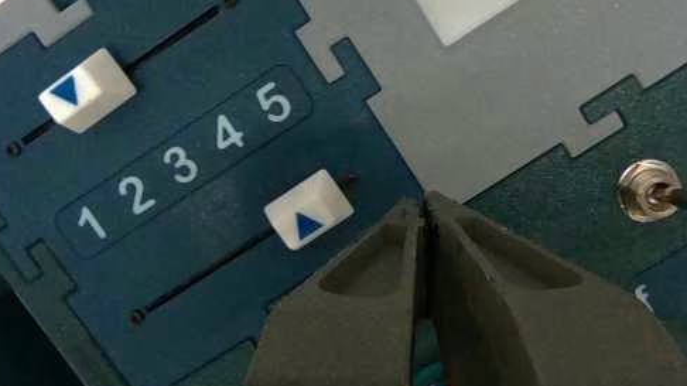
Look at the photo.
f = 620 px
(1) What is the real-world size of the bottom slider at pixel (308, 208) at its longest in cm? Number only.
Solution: 1.9
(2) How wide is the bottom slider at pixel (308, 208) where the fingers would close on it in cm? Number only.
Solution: 1.4
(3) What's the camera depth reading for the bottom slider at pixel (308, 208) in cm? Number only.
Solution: 15.2
